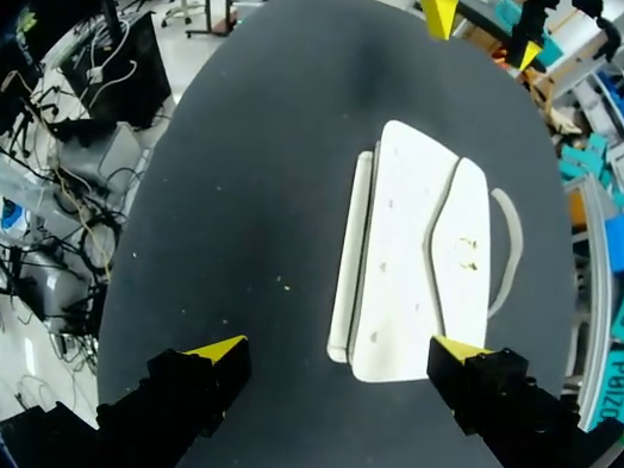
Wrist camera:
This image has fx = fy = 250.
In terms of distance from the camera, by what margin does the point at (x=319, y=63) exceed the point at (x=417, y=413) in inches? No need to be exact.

3

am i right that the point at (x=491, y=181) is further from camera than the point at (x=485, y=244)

yes

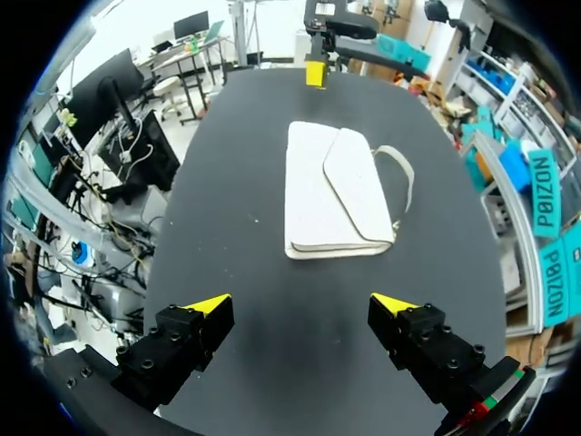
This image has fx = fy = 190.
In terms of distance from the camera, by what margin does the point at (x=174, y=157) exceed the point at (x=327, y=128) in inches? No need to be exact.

35

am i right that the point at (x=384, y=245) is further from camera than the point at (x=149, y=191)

no

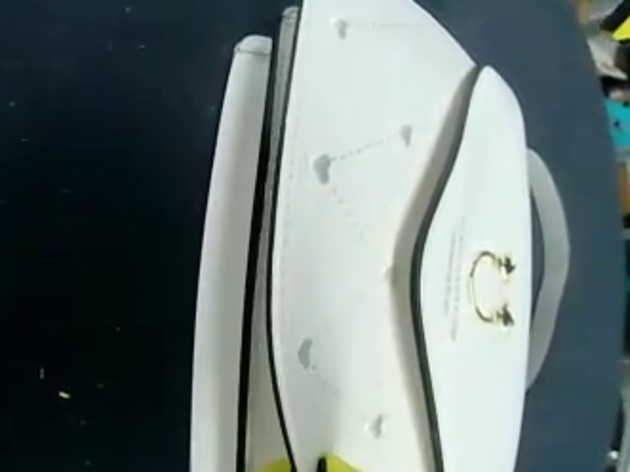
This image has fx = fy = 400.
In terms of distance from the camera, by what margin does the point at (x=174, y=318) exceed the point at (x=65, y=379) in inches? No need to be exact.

1

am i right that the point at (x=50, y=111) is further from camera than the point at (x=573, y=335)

no

